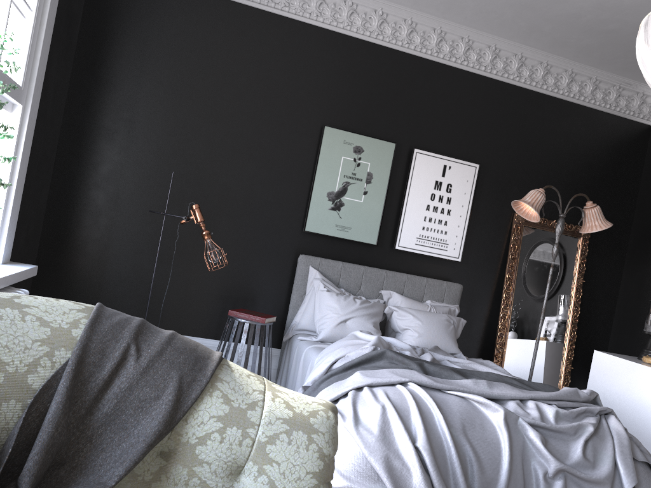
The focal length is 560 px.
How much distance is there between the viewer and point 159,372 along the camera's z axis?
1.39 meters

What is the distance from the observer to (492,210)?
241 inches

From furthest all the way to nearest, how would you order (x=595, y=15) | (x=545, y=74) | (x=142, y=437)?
1. (x=545, y=74)
2. (x=595, y=15)
3. (x=142, y=437)

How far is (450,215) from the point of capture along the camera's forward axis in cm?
594

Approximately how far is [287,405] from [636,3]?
488 centimetres

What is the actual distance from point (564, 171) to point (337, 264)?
2.86 meters

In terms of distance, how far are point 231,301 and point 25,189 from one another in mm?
2050

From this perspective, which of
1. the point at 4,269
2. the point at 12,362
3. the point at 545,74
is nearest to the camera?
the point at 12,362

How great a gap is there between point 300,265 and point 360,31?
2406 millimetres

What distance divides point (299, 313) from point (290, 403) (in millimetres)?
3773

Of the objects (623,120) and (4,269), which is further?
(623,120)

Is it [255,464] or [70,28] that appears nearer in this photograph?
[255,464]

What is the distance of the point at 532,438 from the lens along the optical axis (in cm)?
320

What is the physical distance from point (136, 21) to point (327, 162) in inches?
85.1

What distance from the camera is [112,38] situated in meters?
5.06

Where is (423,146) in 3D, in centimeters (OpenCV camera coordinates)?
(102, -113, 587)

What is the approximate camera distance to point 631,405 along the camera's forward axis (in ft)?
17.5

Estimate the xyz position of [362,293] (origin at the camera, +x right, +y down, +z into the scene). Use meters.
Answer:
(0.36, 0.38, 5.61)

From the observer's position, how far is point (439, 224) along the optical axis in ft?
19.4

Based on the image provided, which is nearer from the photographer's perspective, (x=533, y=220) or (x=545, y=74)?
(x=533, y=220)

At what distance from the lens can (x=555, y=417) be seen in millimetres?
3425

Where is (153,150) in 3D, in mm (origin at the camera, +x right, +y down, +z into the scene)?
(-1588, -964, 5205)

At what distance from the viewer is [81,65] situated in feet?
16.4
